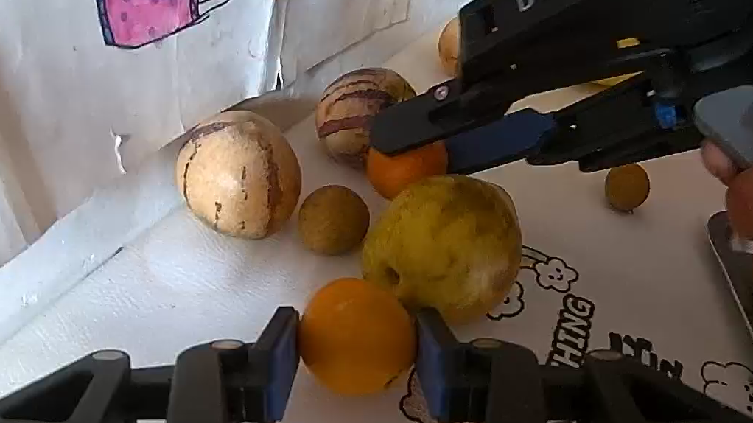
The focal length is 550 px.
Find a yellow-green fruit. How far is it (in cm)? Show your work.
Pixel: (446, 245)
Opposite edges: (376, 220), (517, 270)
Apparent size = sqrt((517 - 376)^2 + (270 - 220)^2) = 150 px
Actual size ≈ 4.9 cm
Depth = focal length * actual size / apparent size = 550 * 4.9 / 150 = 18.0 cm
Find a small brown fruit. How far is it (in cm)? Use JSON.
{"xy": [627, 185], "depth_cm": 26.7}
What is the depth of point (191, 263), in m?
0.192
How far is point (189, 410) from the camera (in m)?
0.078
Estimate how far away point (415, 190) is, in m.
0.178
